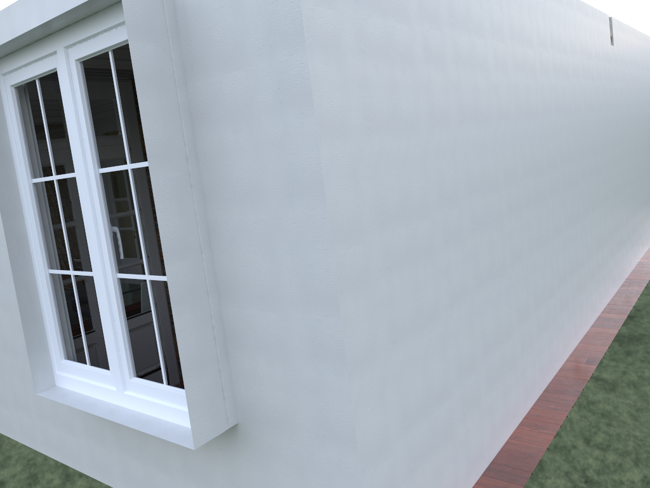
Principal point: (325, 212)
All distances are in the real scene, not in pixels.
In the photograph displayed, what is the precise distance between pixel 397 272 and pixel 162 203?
42.0 inches

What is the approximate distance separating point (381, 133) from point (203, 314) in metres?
1.13

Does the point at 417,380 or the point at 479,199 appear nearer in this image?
the point at 417,380

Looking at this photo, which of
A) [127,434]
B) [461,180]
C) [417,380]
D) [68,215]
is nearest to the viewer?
[417,380]

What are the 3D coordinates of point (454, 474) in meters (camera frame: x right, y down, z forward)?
(0.67, 1.35, 2.90)

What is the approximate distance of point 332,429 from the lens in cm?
230

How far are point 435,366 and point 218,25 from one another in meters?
1.87

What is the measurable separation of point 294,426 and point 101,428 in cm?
171

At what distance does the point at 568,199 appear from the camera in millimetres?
4734

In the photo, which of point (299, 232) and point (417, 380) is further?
point (417, 380)

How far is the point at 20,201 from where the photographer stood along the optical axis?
3366mm

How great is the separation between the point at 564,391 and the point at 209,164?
3073 mm

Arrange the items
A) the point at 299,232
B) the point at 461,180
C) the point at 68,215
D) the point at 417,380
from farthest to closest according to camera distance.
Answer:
the point at 68,215 → the point at 461,180 → the point at 417,380 → the point at 299,232

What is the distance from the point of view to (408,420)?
8.37ft

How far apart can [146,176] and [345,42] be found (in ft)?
10.3

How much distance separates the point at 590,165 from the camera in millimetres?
5362

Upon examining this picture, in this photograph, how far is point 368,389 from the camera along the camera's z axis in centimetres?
231

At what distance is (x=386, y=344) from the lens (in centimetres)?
243

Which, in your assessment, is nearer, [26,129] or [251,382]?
[251,382]

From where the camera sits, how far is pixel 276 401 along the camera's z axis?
2485 millimetres

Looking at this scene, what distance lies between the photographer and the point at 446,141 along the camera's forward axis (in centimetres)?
296

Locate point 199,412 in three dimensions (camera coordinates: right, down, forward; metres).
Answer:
(-0.56, 0.89, 2.50)

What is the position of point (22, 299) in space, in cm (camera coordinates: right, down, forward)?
(-181, 52, 336)
